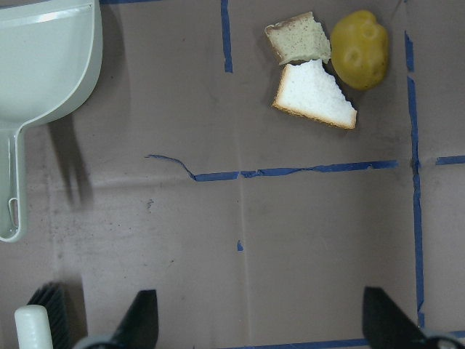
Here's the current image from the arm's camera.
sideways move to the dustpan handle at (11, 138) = Left: 26.3 centimetres
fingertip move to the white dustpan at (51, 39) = Left: 24.9 centimetres, up: 20.0 centimetres, forward: 29.8 centimetres
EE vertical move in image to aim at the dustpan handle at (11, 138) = Up
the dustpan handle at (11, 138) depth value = 38.0 centimetres
